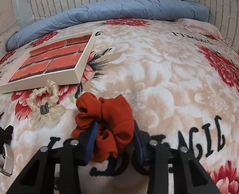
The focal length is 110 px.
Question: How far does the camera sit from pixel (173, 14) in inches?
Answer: 19.9 inches

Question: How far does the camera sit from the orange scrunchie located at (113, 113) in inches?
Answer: 3.8 inches

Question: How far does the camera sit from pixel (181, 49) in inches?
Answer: 10.3 inches

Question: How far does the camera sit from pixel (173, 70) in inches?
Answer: 7.6 inches

